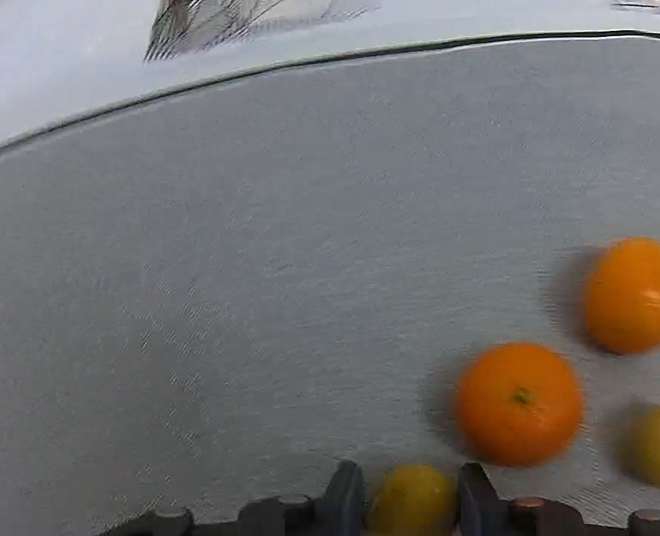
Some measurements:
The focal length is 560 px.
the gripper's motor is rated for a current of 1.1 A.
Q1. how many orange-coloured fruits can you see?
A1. there are two orange-coloured fruits.

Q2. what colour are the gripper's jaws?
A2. the gripper's jaws are black.

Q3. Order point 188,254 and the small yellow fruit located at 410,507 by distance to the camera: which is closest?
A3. small yellow fruit located at 410,507

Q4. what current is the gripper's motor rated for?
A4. the gripper's motor is rated for 1.1 A.

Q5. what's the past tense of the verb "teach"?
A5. the past tense of "teach" is "taught".

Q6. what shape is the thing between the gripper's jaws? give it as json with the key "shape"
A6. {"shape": "round"}

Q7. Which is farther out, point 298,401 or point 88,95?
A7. point 88,95

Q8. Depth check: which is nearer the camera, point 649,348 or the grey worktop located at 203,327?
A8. point 649,348

